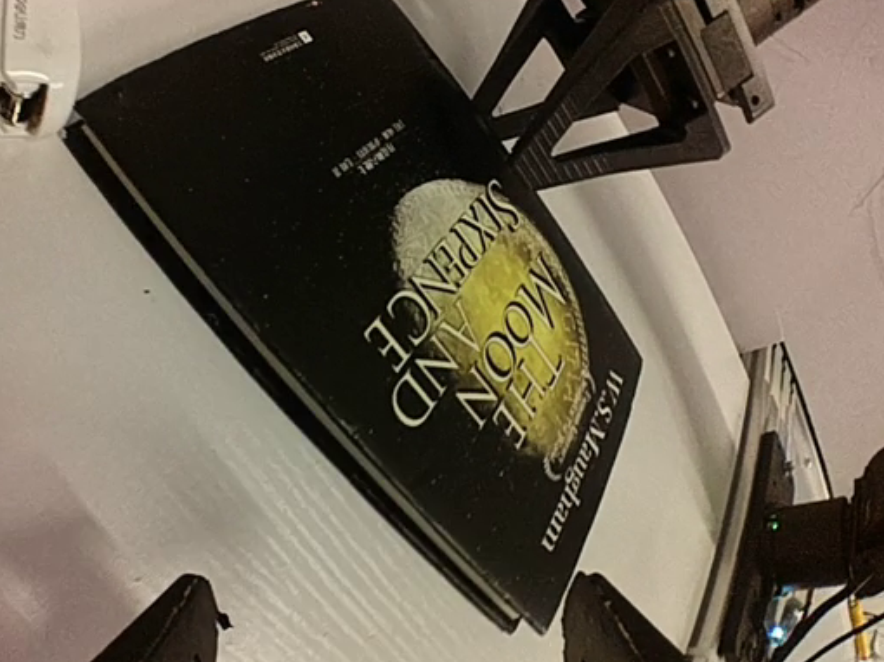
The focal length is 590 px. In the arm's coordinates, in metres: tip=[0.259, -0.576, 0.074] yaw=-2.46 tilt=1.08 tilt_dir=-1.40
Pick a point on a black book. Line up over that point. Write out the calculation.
Black book: pixel (299, 162)
Going straight down, the gripper lands at: (234, 581)
Error right in the image ~ -0.001 m
Error up in the image ~ 0.119 m
Image right, in the arm's axes = (cos(yaw), sin(yaw)) = (cos(-2.46), sin(-2.46)) = (-0.777, -0.630)
Image up, in the arm's axes = (-sin(yaw), cos(yaw)) = (0.630, -0.777)
Move = error right * image right + error up * image up = -0.001 * (-0.777, -0.630) + 0.119 * (0.630, -0.777) = (0.076, -0.092) m
New position = tip + move = (0.259, -0.576) + (0.076, -0.092) = (0.335, -0.668) m
Distance to move = sqrt(0.076**2 + (-0.092)**2) = 0.119 m
Lined up before the move (within 0.02 m)? 0.119 >= 0.02, so no
